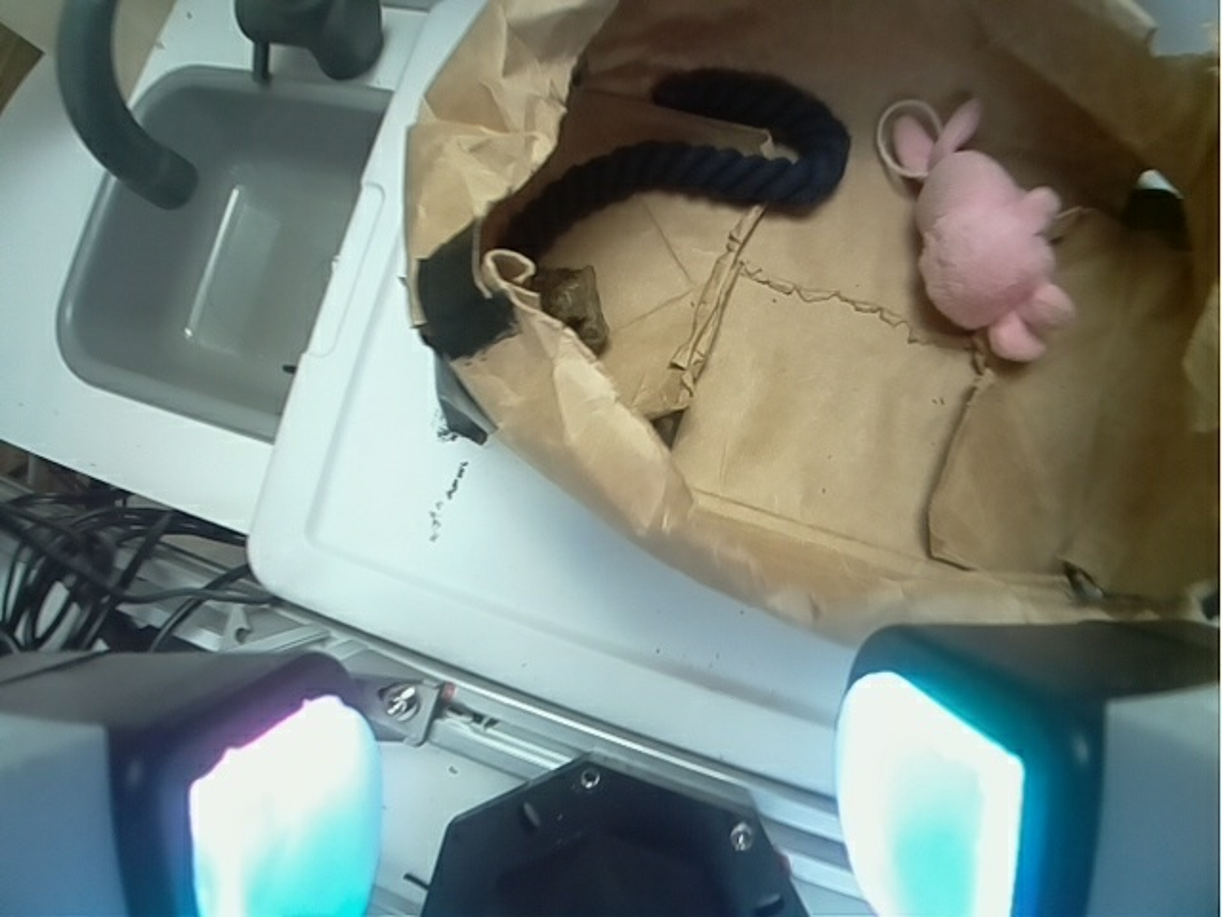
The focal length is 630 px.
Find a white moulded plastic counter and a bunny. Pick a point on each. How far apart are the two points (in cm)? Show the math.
White moulded plastic counter: pixel (380, 516), depth ≈ 27.3 cm
Bunny: pixel (982, 251), depth ≈ 21.0 cm
Difference in the image plane ≈ 24.5 cm
Depth difference = 27.3 − 21.0 = 6.3 cm
Distance = √(difference in the image plane² + depth difference²) = √(24.5² + 6.3²) = 25.3 cm
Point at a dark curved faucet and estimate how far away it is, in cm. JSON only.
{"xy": [104, 117], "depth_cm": 20.1}
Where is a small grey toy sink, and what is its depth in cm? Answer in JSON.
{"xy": [210, 266], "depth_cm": 34.2}
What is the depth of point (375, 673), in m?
0.260
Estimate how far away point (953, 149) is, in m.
0.232
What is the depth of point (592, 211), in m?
0.264
